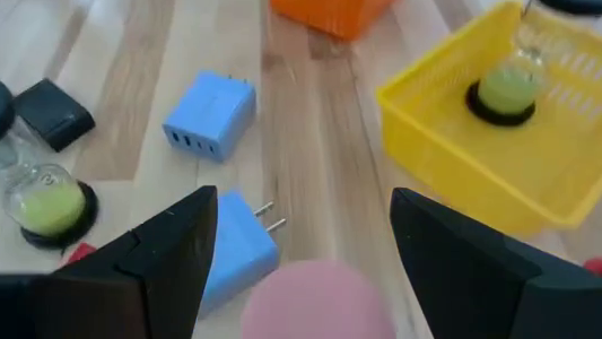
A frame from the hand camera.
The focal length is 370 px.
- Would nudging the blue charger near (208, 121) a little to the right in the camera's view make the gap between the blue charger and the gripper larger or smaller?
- Smaller
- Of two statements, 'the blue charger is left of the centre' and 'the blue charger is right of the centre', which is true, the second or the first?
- The first
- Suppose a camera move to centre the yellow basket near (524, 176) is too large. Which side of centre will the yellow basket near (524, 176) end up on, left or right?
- Left
